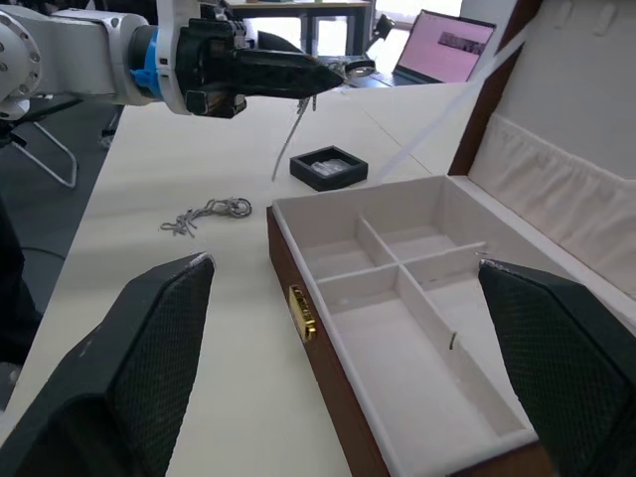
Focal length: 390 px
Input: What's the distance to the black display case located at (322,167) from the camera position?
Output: roughly 18.3 inches
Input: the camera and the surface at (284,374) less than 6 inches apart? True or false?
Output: false
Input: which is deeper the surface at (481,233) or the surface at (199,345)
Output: the surface at (481,233)
